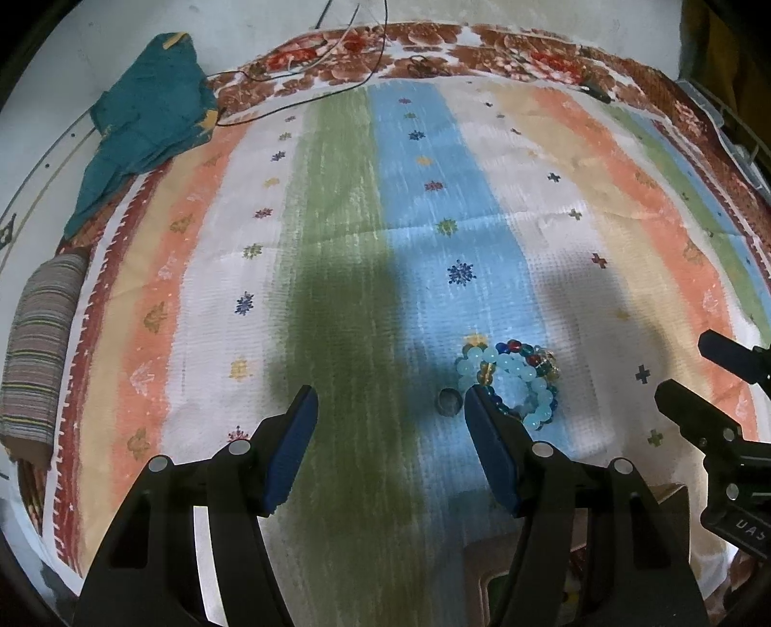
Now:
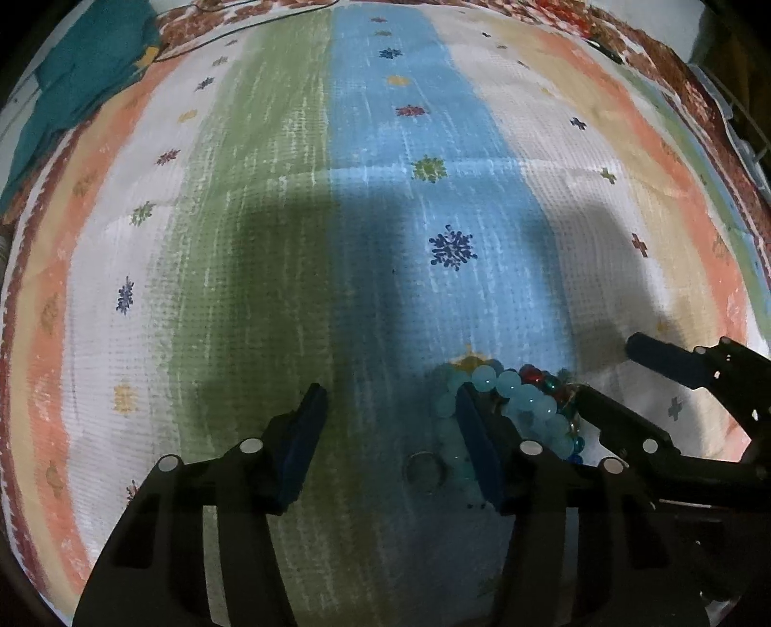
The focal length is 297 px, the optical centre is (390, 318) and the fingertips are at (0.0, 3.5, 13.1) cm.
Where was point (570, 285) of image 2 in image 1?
[539, 291]
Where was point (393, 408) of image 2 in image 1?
[429, 365]
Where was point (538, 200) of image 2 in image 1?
[517, 240]
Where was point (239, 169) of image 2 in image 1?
[323, 227]
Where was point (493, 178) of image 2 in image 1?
[488, 229]
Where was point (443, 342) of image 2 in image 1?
[458, 328]
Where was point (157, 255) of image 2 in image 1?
[270, 278]
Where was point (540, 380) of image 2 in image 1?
[520, 348]
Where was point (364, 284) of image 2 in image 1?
[410, 296]
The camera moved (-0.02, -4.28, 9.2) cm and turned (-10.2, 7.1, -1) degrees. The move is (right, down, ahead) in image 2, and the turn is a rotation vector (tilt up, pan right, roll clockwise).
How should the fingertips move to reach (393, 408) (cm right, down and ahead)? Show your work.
Same point in image 1: (429, 365)
Lens distortion: small
Without the rotation = (429, 365) rotated by (10.2, -7.1, 1) degrees = (391, 312)
Disparity in y = 312 - 408 = -96 px
Pixels from centre = 312 - 318 = -6 px
Depth = (focal length · move down - pixels from centre · move ahead) / disparity = (297 · (-4.28) - (-6) · 9.2) / (-96) = (-1271.16 - (-55.2)) / (-96) = -1215.96 / (-96) = 12.7 cm
Right of the camera = (x - centre x) · depth / focal length = (393 - 390) · 12.7 / 297 = 0.1 cm
Down from the camera = (y - centre y) · depth / focal length = (408 - 318) · 12.7 / 297 = 3.8 cm
From the fingertips = (right, down, depth) - fingertips = (0.1, 3.8, 12.7) - (0.0, 3.5, 13.1) = (0.1, 0.3, -0.4) cm
Between the fingers? yes
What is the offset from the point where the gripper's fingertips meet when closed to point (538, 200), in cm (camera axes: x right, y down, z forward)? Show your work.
Same point in image 1: (517, 240)
Lens distortion: too large to triangulate
Depth by eye ≈ 14.8 cm
Right of the camera ≈ 8.7 cm
Down from the camera ≈ -6.9 cm
From the fingertips = (right, down, depth) - fingertips = (8.7, -6.9, 14.8) - (0.0, 3.5, 13.1) = (8.7, -10.4, 1.7) cm
Between the fingers? no
